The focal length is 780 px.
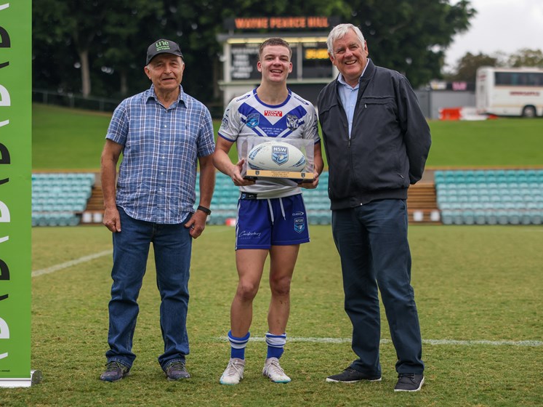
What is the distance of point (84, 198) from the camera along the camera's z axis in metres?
23.6

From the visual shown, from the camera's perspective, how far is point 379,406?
391cm

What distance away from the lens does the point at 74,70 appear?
5682 cm

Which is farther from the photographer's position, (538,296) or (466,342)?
(538,296)

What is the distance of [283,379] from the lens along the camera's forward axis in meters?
4.43

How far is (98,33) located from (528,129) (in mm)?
30185

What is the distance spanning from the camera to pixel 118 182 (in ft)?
15.3

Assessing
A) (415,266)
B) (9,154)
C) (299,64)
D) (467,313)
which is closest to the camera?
(9,154)

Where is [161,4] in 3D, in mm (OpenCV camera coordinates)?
(-7407, -13328, 52285)

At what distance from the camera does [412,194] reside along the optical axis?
2411 centimetres

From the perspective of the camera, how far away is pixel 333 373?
185 inches

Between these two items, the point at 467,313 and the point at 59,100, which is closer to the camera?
the point at 467,313

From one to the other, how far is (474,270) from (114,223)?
23.1 feet

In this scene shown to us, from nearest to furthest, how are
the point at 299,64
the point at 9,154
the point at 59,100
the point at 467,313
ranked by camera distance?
the point at 9,154
the point at 467,313
the point at 299,64
the point at 59,100

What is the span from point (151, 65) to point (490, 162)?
2958 centimetres

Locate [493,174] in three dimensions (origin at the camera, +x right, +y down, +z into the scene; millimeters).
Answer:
(7099, -940, 24887)

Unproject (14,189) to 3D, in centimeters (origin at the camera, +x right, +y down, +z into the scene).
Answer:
(-137, -8, 417)

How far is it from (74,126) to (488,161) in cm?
2305

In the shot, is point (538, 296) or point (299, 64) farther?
point (299, 64)

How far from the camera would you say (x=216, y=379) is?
4.55 m

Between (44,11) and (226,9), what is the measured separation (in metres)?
11.7

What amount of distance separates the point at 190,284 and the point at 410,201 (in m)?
15.3

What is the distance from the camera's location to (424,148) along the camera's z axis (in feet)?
14.4
